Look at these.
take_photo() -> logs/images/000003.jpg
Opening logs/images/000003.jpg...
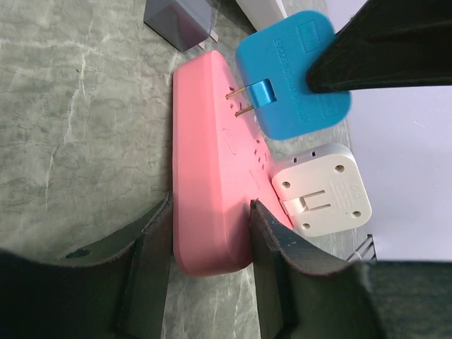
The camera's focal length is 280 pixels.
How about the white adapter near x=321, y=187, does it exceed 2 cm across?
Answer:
yes
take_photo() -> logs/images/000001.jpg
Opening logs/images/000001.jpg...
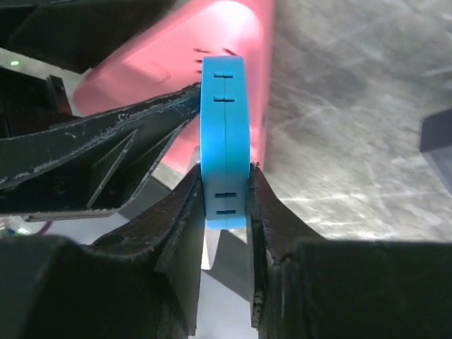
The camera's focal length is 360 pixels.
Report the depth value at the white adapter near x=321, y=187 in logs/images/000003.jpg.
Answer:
The image puts the white adapter near x=321, y=187 in logs/images/000003.jpg at a depth of 19.3 cm.
